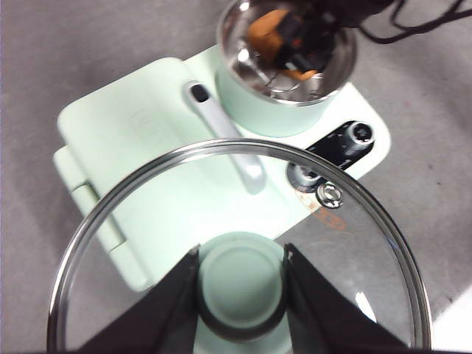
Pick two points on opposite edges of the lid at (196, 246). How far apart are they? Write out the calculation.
Actual size ≈ 15.0 cm
Endpoints: (68, 246), (407, 246)
Size in pixels = 407 - 68 = 339 px
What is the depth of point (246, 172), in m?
0.344
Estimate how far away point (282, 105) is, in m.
0.352
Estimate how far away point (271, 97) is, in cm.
34.6
